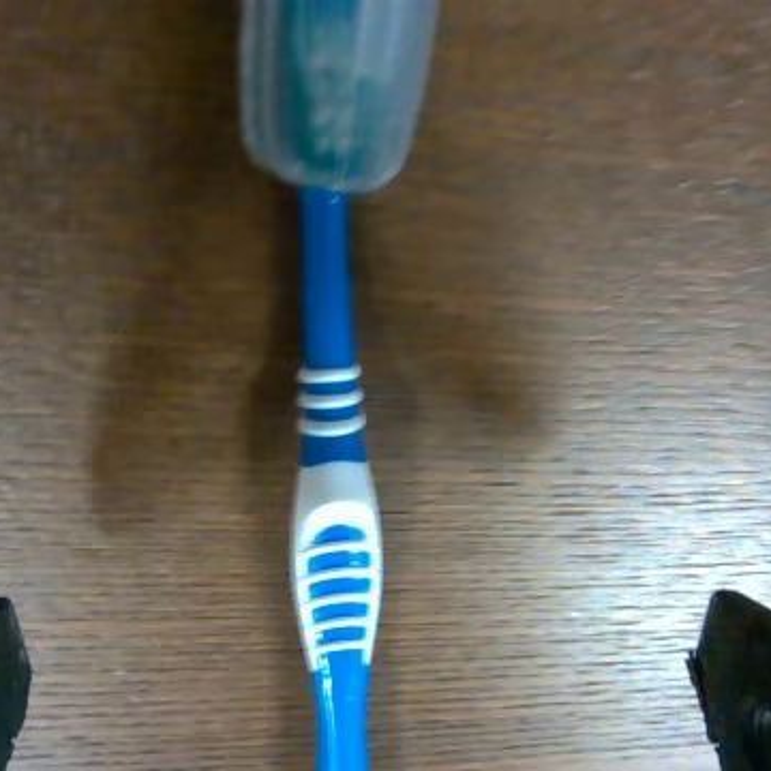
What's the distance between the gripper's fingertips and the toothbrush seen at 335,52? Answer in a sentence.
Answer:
The gap between the jaw tips and the toothbrush seen at 335,52 is about 73 mm.
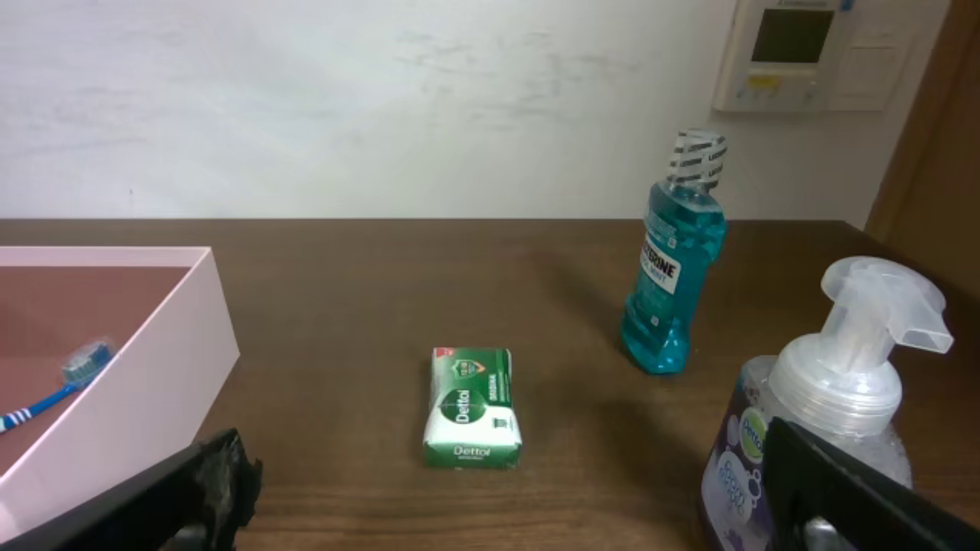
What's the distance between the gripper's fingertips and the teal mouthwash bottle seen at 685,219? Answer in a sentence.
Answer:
The gap between the jaw tips and the teal mouthwash bottle seen at 685,219 is about 277 mm.
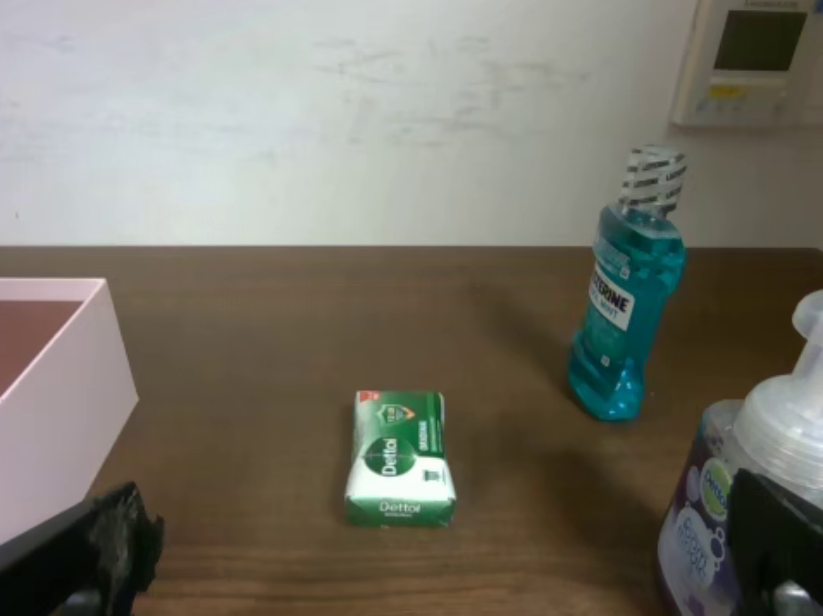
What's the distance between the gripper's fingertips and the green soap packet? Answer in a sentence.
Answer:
The gap between the jaw tips and the green soap packet is about 199 mm.
